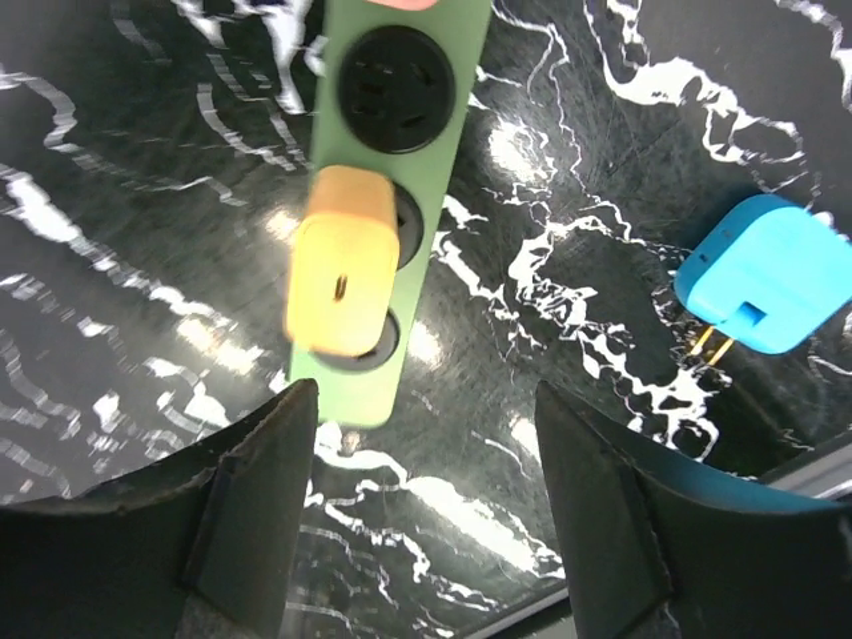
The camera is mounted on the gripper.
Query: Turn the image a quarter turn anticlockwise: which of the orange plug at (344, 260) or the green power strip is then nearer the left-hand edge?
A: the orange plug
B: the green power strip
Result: A
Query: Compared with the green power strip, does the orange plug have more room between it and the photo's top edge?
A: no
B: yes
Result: A
